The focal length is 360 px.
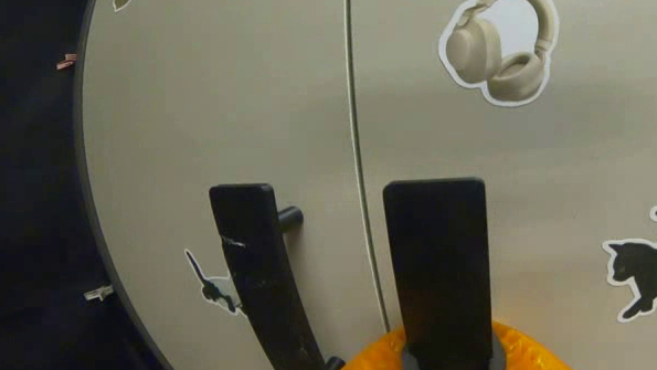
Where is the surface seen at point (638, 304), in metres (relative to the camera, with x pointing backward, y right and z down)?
(-0.100, 0.126, 0.064)

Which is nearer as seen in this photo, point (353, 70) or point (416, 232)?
point (416, 232)

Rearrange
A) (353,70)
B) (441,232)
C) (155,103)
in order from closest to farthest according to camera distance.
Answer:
(441,232) < (353,70) < (155,103)

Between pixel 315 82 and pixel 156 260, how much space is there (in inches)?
7.27

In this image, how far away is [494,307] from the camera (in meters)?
0.130

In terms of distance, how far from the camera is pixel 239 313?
0.202m

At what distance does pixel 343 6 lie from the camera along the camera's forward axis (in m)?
0.138

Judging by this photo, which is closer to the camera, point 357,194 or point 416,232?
point 416,232

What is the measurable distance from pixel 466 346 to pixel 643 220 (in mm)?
89

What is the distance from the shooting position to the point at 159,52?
0.659 ft

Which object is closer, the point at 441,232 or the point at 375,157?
the point at 441,232

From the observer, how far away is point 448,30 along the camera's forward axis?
11.9cm

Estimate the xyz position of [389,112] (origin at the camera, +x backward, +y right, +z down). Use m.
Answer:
(-0.137, 0.023, -0.033)

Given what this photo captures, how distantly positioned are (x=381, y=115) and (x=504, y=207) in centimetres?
6.4

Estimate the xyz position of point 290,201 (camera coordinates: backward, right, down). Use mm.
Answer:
(-164, -18, 9)

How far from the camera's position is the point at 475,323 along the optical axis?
0.324ft

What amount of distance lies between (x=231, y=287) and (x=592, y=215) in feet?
0.628

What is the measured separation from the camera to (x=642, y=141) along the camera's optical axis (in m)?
0.092

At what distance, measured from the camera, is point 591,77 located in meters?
0.097

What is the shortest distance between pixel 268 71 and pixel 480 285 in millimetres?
137

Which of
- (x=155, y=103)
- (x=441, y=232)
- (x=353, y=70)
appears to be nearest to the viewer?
(x=441, y=232)

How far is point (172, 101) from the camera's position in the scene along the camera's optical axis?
19.5 centimetres

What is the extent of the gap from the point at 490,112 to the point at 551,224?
5.6cm
